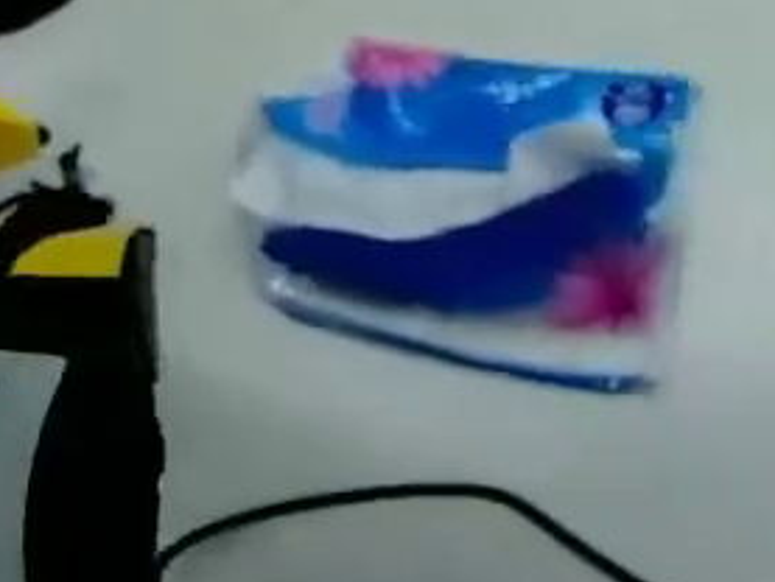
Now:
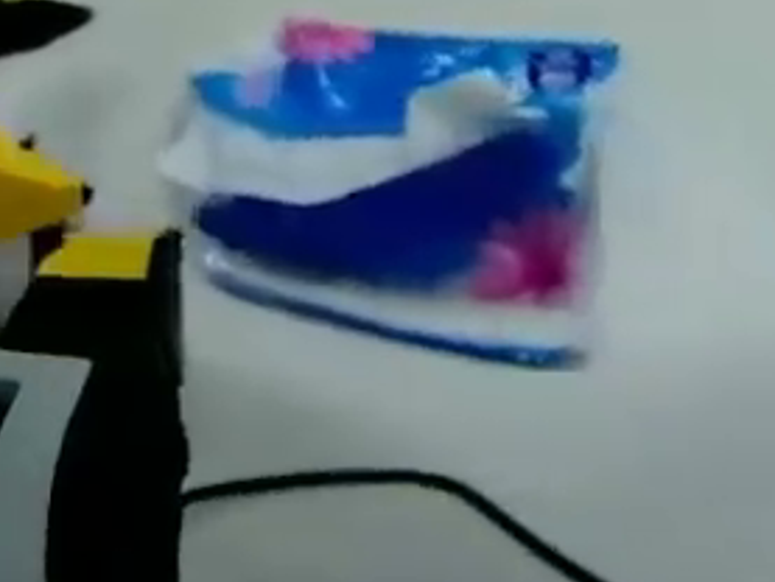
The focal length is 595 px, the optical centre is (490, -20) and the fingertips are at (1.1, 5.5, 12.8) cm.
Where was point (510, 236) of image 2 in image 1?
[587, 267]
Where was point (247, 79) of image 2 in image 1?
[317, 104]
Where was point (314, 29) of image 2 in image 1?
[386, 51]
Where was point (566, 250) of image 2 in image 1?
[642, 281]
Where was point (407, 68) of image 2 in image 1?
[481, 97]
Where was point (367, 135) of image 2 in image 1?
[453, 169]
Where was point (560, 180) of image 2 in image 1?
[645, 216]
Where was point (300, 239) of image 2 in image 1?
[376, 269]
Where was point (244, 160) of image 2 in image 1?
[320, 190]
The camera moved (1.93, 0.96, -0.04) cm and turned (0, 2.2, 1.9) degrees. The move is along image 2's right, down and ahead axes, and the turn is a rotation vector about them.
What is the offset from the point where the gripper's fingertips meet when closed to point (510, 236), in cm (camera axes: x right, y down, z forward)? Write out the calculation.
In image 1: (587, 267)
Lens distortion: too large to triangulate
Depth ≈ 15.3 cm
Right of the camera ≈ 0.6 cm
Down from the camera ≈ 7.1 cm
From the fingertips = (right, down, depth) − fingertips = (0.6, 7.1, 15.3) − (1.1, 5.5, 12.8) = (-0.5, 1.6, 2.5) cm
Between the fingers? no
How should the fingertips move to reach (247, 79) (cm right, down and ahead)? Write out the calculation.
In image 1: (317, 104)
Lens distortion: too large to triangulate
Depth ≈ 19.3 cm
Right of the camera ≈ -8.5 cm
Down from the camera ≈ 3.5 cm
From the fingertips = (right, down, depth) − fingertips = (-8.5, 3.5, 19.3) − (1.1, 5.5, 12.8) = (-9.6, -2.0, 6.5) cm
Between the fingers? no
